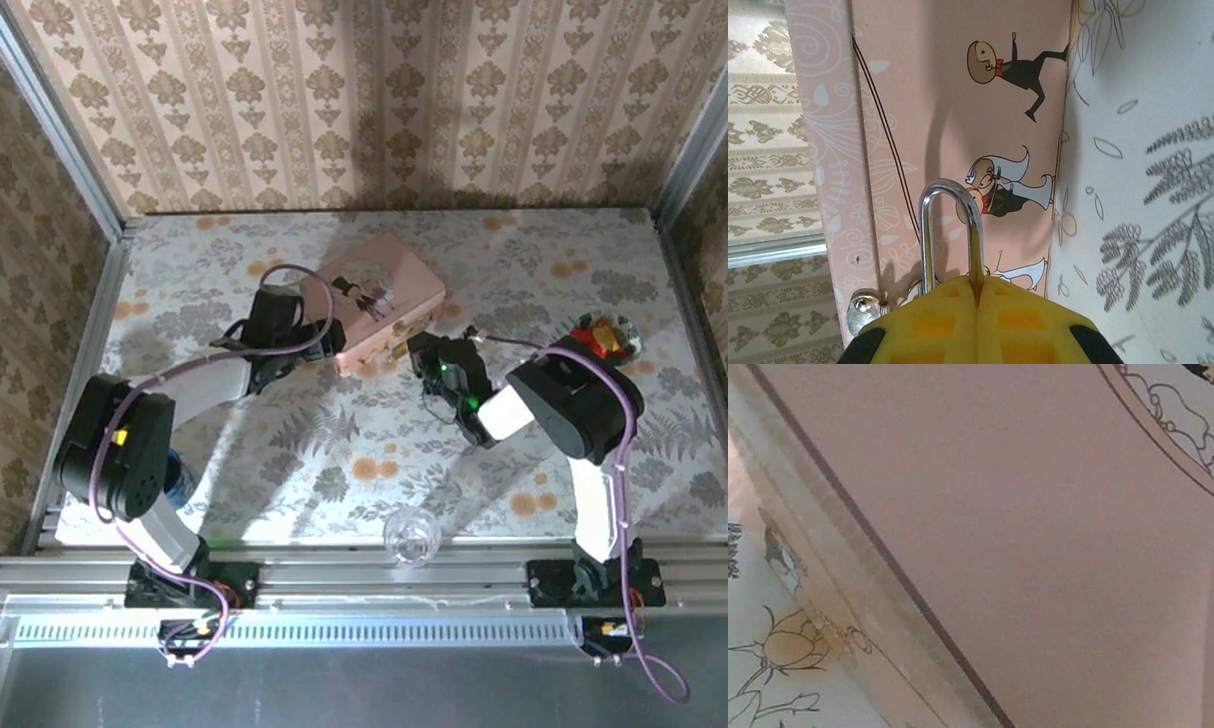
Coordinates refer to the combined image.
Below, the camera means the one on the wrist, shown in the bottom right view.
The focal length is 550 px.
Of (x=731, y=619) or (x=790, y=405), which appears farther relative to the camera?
(x=731, y=619)

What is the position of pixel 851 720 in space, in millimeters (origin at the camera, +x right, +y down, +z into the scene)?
(-34, 50, 153)

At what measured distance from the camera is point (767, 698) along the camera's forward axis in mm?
146

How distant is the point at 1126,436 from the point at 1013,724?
5.8cm

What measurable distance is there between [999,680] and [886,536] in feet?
0.093

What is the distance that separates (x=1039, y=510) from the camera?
93 mm

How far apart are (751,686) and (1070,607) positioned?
3.85 inches

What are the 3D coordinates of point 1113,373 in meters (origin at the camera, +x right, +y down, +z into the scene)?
(0.028, -0.034, 0.107)

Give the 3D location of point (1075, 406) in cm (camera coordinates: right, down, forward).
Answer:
(1.9, -2.6, 10.1)

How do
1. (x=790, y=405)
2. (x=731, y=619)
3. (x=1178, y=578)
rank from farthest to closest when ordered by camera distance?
(x=731, y=619)
(x=1178, y=578)
(x=790, y=405)

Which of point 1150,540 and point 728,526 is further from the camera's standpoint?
point 728,526

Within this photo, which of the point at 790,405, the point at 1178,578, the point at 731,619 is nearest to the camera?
the point at 790,405

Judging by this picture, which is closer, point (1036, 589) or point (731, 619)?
point (1036, 589)

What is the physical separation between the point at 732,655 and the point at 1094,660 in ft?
0.335

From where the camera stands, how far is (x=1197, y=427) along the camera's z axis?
113mm

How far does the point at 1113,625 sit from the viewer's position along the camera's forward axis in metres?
0.093

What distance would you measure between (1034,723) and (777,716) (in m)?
0.090

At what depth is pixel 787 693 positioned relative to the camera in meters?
0.149

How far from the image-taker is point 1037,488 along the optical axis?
9.4 centimetres

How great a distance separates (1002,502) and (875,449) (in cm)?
2.2

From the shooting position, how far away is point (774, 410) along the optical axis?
0.080 meters

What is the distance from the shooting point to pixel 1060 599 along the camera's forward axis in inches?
3.58

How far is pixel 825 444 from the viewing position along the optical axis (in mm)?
82
